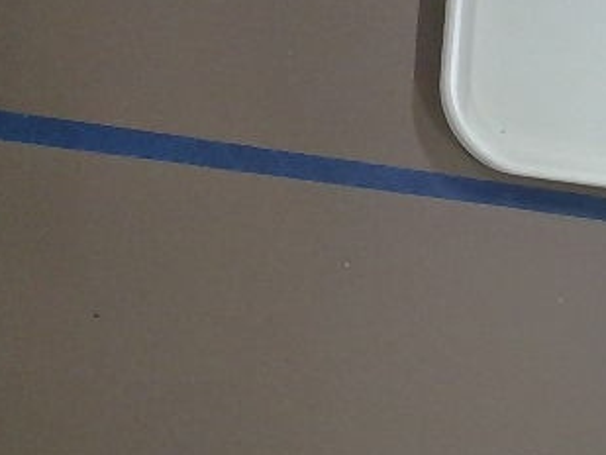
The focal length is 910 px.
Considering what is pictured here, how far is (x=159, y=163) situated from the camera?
0.328 metres

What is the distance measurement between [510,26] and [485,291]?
107 millimetres

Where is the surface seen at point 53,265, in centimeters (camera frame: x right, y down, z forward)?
(-8.2, 1.3, 31.8)

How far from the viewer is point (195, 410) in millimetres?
322

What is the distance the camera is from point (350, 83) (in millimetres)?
345

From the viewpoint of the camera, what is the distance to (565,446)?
350mm

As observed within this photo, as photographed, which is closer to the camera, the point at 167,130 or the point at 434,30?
the point at 167,130

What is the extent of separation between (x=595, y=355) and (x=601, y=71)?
0.117m

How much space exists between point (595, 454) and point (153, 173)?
20.2cm

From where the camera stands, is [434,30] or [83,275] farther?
[434,30]

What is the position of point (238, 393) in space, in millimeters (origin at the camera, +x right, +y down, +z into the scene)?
(-22, 58, 326)

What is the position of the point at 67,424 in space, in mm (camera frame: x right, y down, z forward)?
(-77, 65, 314)

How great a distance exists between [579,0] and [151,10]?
0.560 feet

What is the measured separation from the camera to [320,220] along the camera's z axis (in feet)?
1.109

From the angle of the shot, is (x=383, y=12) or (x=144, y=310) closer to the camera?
(x=144, y=310)

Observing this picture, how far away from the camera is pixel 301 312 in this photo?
333 millimetres

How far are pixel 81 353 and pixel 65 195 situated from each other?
0.175 ft

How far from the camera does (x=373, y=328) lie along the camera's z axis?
0.338 metres

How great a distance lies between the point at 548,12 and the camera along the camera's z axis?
36.4cm

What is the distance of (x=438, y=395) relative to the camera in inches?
13.43

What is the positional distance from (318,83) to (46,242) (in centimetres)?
11.0
